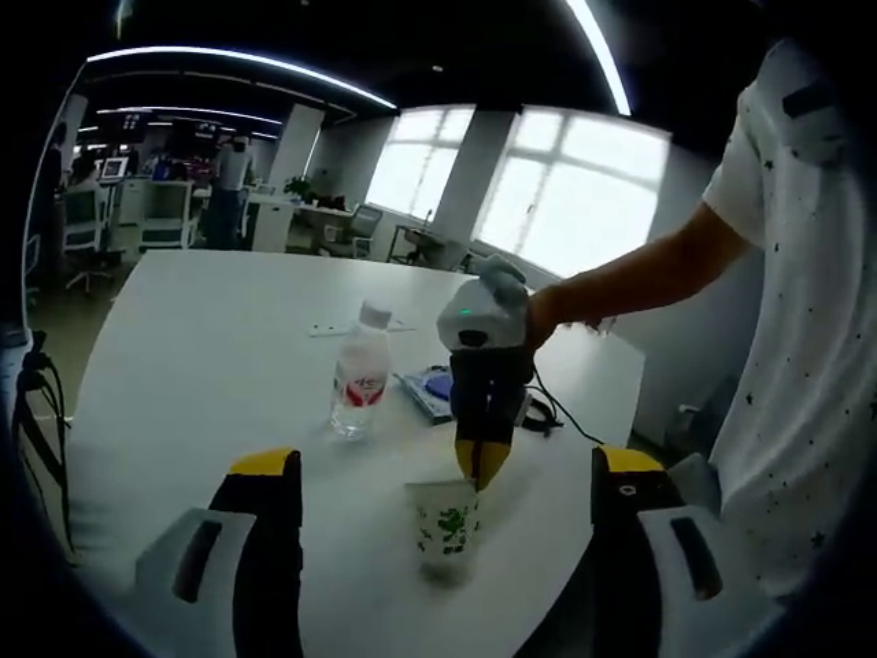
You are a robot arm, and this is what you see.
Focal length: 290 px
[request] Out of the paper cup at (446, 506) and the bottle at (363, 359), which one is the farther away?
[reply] the bottle
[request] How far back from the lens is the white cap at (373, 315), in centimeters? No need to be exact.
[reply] about 28 cm
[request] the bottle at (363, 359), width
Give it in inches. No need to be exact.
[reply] about 2 in
